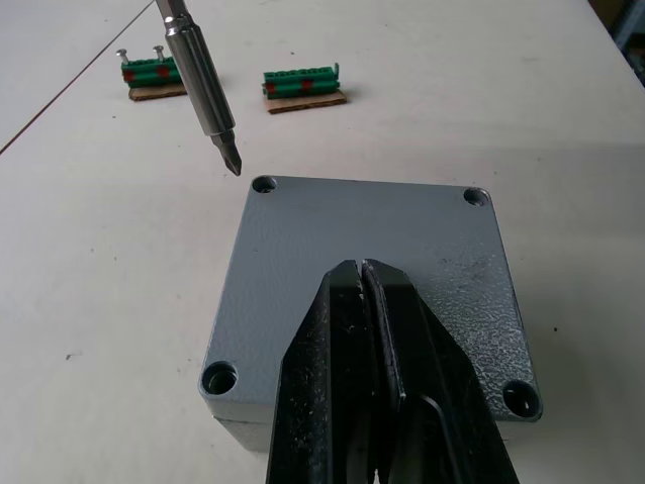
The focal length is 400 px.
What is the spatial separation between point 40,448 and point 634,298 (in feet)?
0.786

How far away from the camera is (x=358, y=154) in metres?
0.227

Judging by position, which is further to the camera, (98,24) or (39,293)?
(98,24)

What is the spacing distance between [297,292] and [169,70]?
215 mm

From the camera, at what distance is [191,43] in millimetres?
92

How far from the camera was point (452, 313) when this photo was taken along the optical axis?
101 mm

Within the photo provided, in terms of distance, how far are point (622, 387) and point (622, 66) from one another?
25.6cm

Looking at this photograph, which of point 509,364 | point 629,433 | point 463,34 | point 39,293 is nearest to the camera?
point 509,364

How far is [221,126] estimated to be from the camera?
111 millimetres

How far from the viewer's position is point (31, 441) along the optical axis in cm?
13.6

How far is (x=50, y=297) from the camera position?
17.0cm

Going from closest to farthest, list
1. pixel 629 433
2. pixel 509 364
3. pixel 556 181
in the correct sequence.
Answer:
pixel 509 364
pixel 629 433
pixel 556 181

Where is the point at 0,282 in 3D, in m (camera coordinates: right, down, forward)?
(-0.143, 0.018, 0.174)

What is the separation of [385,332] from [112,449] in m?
0.118

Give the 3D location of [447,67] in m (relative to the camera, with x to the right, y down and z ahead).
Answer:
(0.090, -0.126, 0.284)

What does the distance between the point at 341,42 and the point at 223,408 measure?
28.7 centimetres

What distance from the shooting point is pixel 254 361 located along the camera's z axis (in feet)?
0.307

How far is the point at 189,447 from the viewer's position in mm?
135

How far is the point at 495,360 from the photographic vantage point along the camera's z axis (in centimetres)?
9.3

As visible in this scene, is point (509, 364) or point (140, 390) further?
point (140, 390)

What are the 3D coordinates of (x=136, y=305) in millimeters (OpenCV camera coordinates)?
(-79, 27, 168)

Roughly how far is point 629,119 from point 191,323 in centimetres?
28.6

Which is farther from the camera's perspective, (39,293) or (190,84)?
(39,293)
